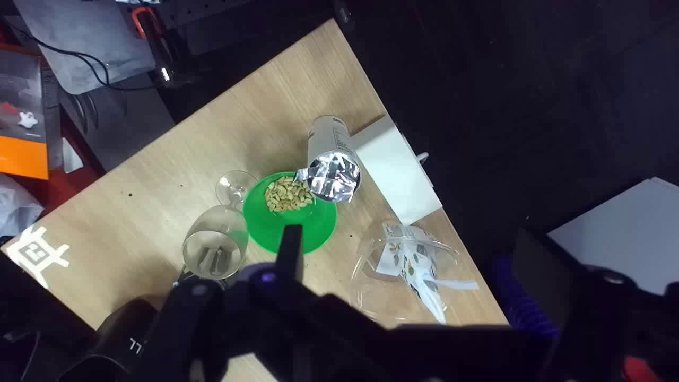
Operator: Which of these two is further from the camera: the spot at (x=43, y=284), the spot at (x=647, y=273)? Answer in JSON.
Robot: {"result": "spot at (x=647, y=273)"}
Operator: What's nearer the camera in this picture, the spot at (x=372, y=297) or the green bowl at (x=272, y=227)? Answer in JSON.
Robot: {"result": "green bowl at (x=272, y=227)"}
Operator: is the spot at (x=619, y=176) behind the spot at (x=126, y=320) depth-wise
Answer in JSON.
Robot: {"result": true}
Operator: What's the depth to the spot at (x=325, y=226) in centimeters? Roughly is fine. Answer in JSON.
Robot: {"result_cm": 67}
